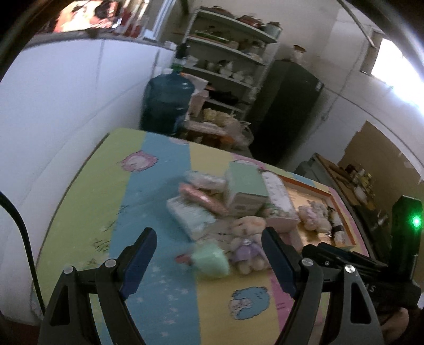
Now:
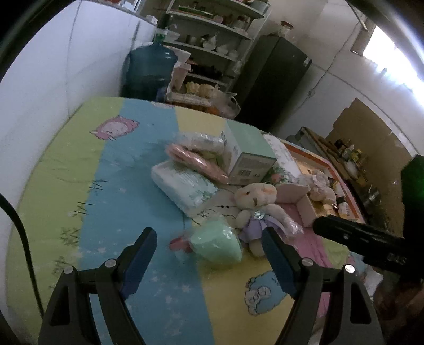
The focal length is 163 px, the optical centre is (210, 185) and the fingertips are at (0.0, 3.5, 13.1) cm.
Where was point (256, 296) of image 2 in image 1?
[239, 305]
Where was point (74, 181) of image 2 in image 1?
[106, 204]
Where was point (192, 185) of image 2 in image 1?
[197, 216]
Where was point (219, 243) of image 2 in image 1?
[212, 260]
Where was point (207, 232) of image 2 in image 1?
[204, 251]
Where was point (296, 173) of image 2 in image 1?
[287, 208]
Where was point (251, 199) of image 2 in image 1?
[242, 229]
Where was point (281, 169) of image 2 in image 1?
[272, 205]
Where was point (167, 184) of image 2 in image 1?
[177, 214]
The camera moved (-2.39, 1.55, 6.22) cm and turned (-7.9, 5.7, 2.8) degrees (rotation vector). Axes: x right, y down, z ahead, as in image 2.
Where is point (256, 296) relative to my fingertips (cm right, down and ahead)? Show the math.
Match in image 1: (239, 305)
Lens distortion: significant, but it mostly cancels in the depth
With the camera's turn undone = (239, 305) rotated by (7.9, -5.7, -2.8) degrees = (226, 271)
Shift in x = 226 − 256 = -30 px
Pixels from centre = 226 − 210 = 16 px
Depth = (focal length × move right − pixels from centre × move ahead) ÷ shift = (163 × (-2.39) − 16 × 6.22) ÷ (-30) = (-389.57 − 99.52) ÷ (-30) = -489.09 ÷ (-30) = 16.3 cm
Right of the camera ≈ 5.7 cm
Down from the camera ≈ 13.8 cm
Offset = (right, down, depth) − fingertips = (5.7, 13.8, 16.3) − (0.0, 3.5, 13.1) = (5.7, 10.3, 3.2) cm
Would the fingertips close on that exact spot? no
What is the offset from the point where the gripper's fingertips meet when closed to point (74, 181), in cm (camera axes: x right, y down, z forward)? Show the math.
Match in image 1: (106, 204)
Lens distortion: too large to triangulate
Estimated depth ≈ 15.6 cm
Right of the camera ≈ -17.6 cm
Down from the camera ≈ -0.6 cm
Offset = (right, down, depth) − fingertips = (-17.6, -0.6, 15.6) − (0.0, 3.5, 13.1) = (-17.6, -4.1, 2.5) cm
Would the fingertips close on that exact spot? no
